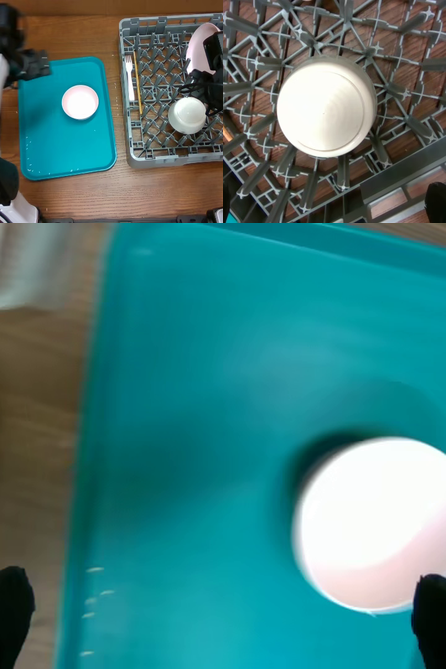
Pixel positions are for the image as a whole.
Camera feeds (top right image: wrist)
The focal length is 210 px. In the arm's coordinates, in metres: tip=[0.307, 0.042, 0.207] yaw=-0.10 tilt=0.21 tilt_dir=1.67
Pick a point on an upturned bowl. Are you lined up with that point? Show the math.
Upturned bowl: pixel (326, 107)
Going straight down, the gripper lands at: (333, 126)
Gap right in the picture ~ -0.006 m
Gap up in the picture ~ 0.019 m
Picture right, in the arm's axes = (cos(yaw), sin(yaw)) = (cos(-0.10), sin(-0.10)) = (0.995, -0.100)
Picture up, in the arm's axes = (-sin(yaw), cos(yaw)) = (0.100, 0.995)
Move = gap right * picture right + gap up * picture up = -0.006 * (0.995, -0.100) + 0.019 * (0.100, 0.995) = (-0.004, 0.020) m
New position = tip + move = (0.307, 0.042) + (-0.004, 0.020) = (0.303, 0.062) m
Distance to move = sqrt((-0.004)**2 + 0.020**2) = 0.02040 m
Lined up (within 0.02 m)? 0.02040 >= 0.02, so no
